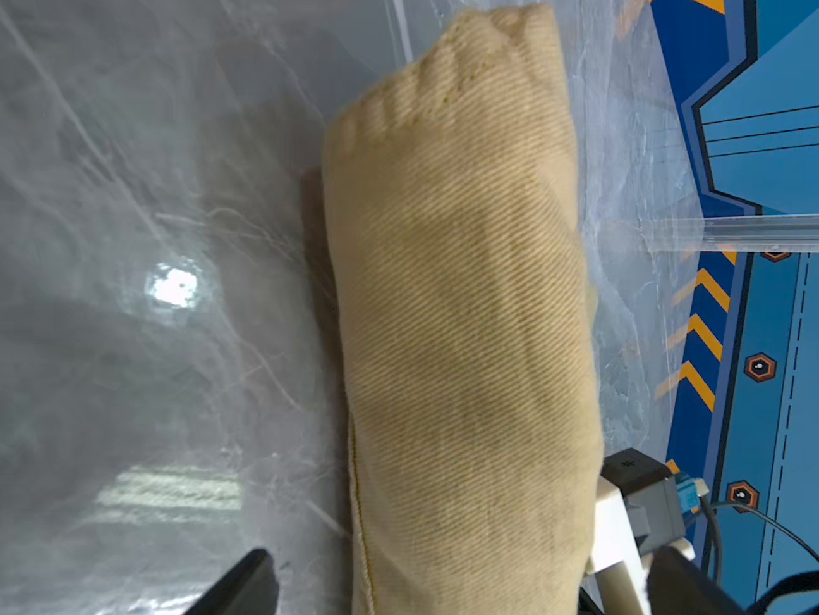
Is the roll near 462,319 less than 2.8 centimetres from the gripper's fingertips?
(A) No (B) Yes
A
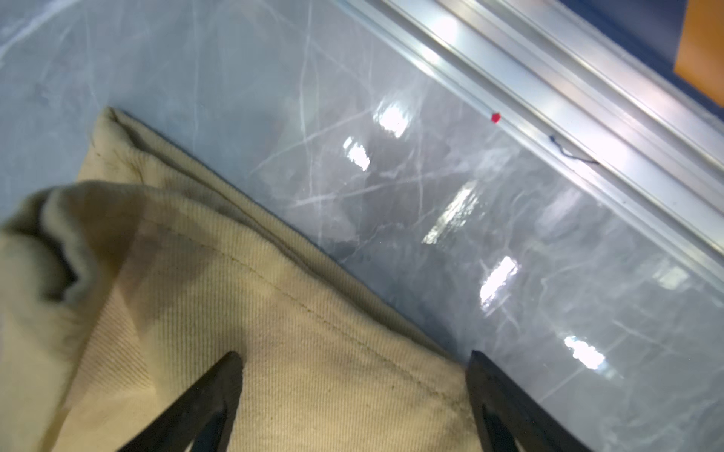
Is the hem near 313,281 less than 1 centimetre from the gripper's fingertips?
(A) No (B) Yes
A
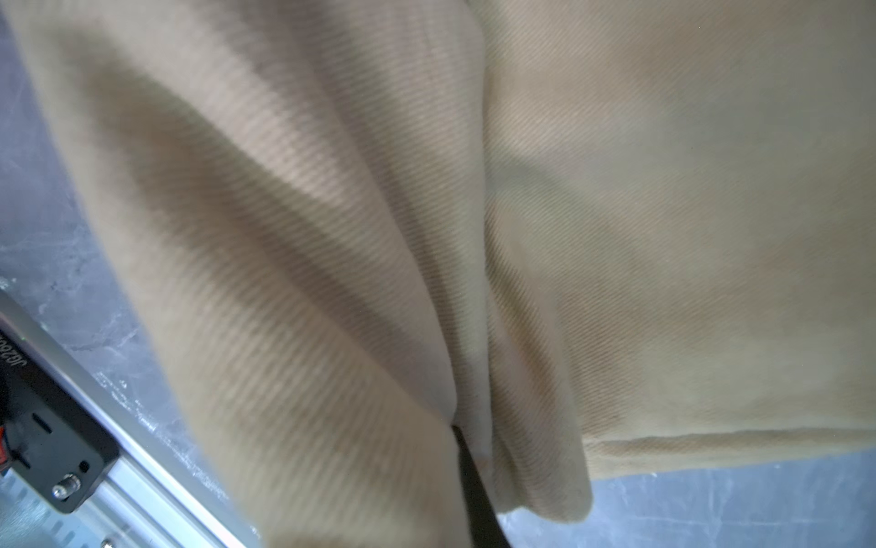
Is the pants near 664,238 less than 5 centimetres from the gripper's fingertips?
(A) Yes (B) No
B
